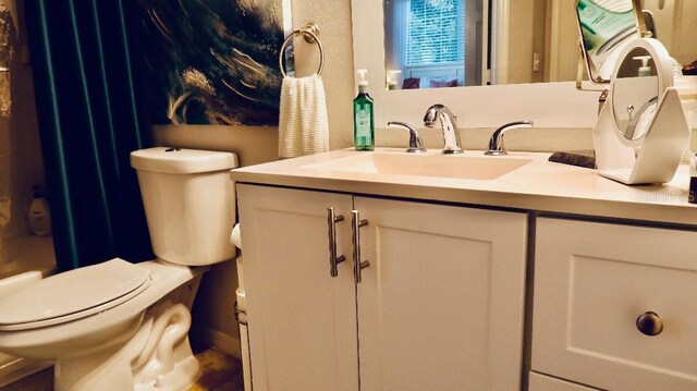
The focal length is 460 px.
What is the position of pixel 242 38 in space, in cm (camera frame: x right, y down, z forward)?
(-35, -52, 153)

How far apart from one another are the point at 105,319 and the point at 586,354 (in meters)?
1.18

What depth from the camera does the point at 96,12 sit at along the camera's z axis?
1.68m

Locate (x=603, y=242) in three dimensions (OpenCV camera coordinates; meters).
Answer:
(0.35, 0.06, 0.63)

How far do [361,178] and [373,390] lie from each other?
411 mm

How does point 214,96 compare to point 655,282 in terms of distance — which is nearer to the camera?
point 655,282

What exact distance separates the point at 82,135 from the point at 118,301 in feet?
2.34

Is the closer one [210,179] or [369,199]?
[369,199]

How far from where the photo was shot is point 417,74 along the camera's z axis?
127 centimetres

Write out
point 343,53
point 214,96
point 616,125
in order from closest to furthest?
point 616,125, point 343,53, point 214,96

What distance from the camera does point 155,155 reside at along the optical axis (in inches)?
63.7

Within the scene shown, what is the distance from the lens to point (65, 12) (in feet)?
5.26

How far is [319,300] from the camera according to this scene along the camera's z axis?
3.05ft

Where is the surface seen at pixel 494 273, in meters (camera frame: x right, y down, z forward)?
(0.23, 0.12, 0.72)

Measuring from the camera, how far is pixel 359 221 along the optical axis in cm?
84

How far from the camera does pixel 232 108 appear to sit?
1.62m

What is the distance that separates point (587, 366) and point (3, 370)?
2032 millimetres

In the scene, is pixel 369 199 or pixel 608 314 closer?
pixel 608 314

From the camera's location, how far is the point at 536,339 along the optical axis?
70 cm

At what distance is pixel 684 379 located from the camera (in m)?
0.60

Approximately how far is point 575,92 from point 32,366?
7.00ft

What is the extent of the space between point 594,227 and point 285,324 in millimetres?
641

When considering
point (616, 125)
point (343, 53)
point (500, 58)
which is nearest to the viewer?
point (616, 125)
